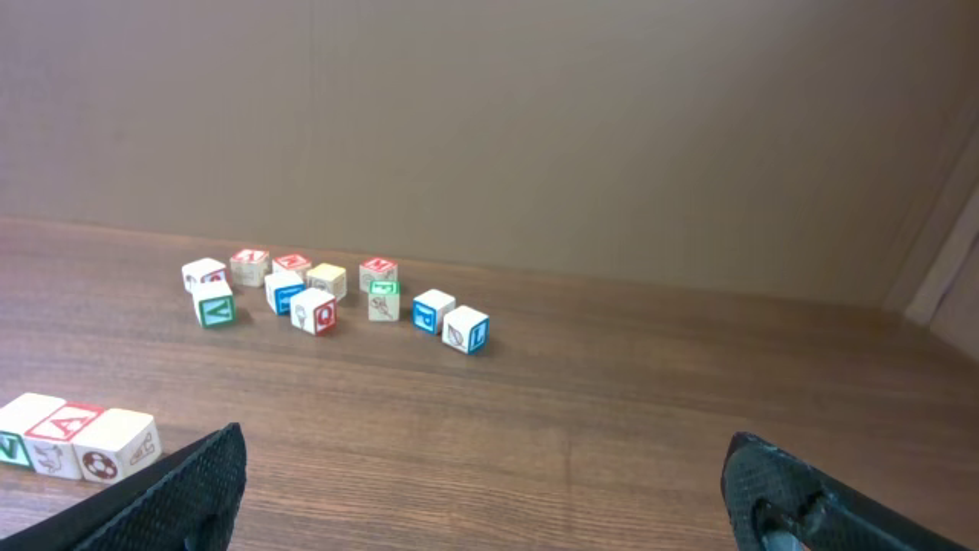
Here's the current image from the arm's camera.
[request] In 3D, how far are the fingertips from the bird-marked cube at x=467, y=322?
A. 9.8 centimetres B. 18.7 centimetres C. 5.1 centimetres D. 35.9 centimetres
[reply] D
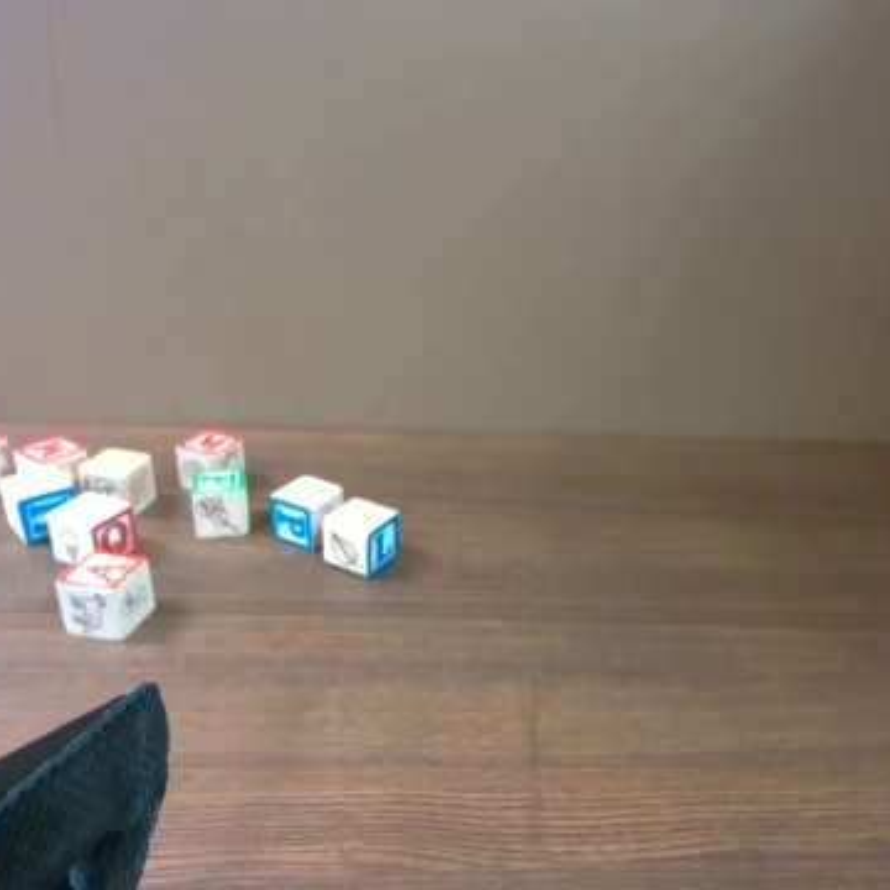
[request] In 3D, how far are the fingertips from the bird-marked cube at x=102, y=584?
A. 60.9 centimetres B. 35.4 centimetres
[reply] B
